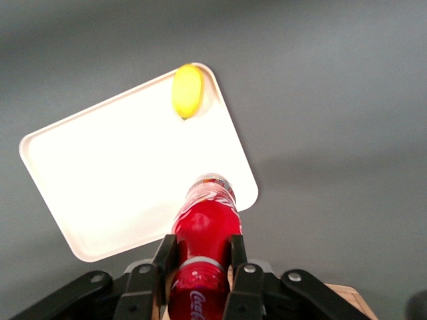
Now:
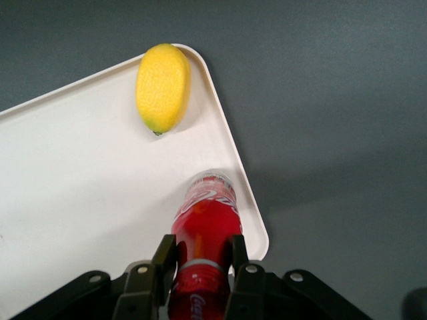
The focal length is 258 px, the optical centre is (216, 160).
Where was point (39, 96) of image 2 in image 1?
[109, 98]
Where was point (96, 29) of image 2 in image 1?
[145, 55]
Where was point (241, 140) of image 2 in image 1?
[238, 123]
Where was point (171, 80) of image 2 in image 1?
[193, 85]
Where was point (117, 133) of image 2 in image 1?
[158, 120]
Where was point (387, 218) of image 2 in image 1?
[340, 175]
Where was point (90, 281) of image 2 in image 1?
on the gripper
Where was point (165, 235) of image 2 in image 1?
on the gripper
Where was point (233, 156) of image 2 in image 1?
[233, 134]
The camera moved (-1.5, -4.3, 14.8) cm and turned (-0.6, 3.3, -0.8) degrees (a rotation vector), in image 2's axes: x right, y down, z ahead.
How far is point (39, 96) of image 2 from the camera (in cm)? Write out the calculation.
Match in image 1: (109, 98)
Lens distortion: small
Without the rotation = (109, 98) rotated by (0.6, -3.3, 0.8) degrees = (92, 92)
Parallax in x = 92 - 39 = 53 px
Pixels from centre = 92 - 216 = -124 px
Depth = (focal length * move right - pixels from centre * move ahead) / parallax = (258 * (-1.5) - (-124) * 14.8) / 53 = (-387 - (-1835.2)) / 53 = 1448.2 / 53 = 27.3 cm
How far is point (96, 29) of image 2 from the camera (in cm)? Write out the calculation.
Match in image 1: (145, 55)
Lens distortion: small
Without the rotation = (145, 55) rotated by (0.6, -3.3, 0.8) degrees = (130, 49)
Parallax in x = 130 - 96 = 34 px
Pixels from centre = 130 - 216 = -86 px
Depth = (focal length * move right - pixels from centre * move ahead) / parallax = (258 * (-1.5) - (-86) * 14.8) / 34 = (-387 - (-1272.8)) / 34 = 885.8 / 34 = 26.1 cm
